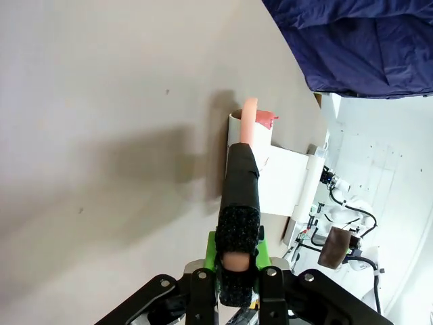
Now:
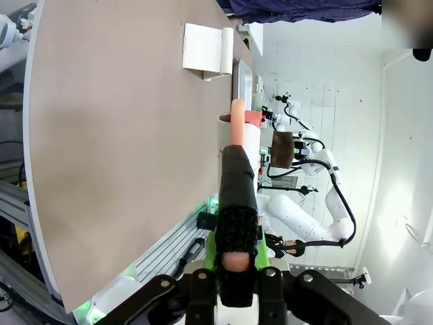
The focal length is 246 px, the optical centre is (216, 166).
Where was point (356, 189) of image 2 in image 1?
[395, 260]
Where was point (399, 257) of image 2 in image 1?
out of view
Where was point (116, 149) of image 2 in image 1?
out of view
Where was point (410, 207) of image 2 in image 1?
out of view
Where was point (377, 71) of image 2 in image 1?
out of view
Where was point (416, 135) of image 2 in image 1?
out of view
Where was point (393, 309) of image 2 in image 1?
out of view
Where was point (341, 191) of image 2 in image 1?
[380, 297]
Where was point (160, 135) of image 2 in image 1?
hidden
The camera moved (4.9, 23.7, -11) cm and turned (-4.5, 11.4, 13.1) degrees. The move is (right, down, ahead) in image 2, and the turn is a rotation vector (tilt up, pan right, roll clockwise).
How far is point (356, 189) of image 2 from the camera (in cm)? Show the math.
Same point in image 1: (395, 260)
Lens distortion: too large to triangulate
Estimated depth ~ 349.9 cm
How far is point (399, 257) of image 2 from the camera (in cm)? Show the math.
Same point in image 1: out of view, so can't triangulate
Estimated depth ~ 217.5 cm
